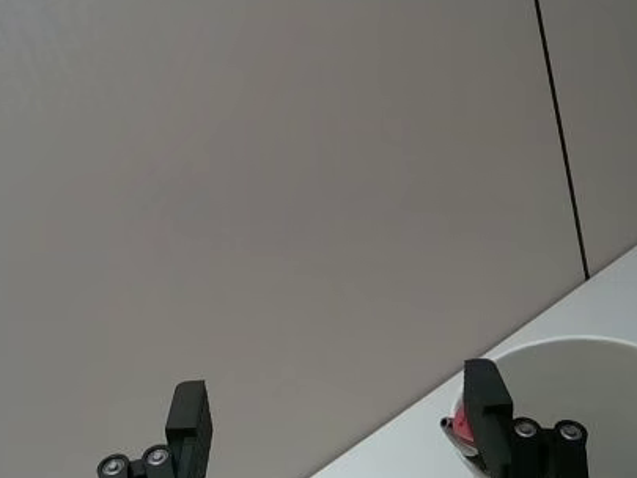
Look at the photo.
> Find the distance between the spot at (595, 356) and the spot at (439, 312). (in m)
Roughly 0.181 metres.
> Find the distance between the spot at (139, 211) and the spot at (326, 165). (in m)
Roughly 0.113 metres.
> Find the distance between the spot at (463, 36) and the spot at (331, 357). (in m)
Roughly 0.224 metres.
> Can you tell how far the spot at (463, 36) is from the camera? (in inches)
Roughly 15.7 inches.
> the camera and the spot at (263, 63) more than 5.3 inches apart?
Yes.
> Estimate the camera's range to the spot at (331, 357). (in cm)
Roughly 39.6 centimetres.
